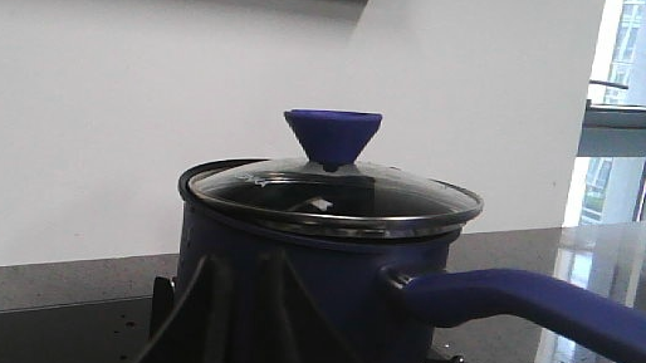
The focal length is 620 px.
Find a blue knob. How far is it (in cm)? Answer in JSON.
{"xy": [333, 137], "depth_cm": 35.4}
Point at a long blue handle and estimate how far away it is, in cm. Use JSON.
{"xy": [441, 299], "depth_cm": 27.2}
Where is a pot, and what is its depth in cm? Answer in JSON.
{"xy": [363, 231], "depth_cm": 29.2}
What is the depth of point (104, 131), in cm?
57.7
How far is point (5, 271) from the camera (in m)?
0.552
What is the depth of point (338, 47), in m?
0.664
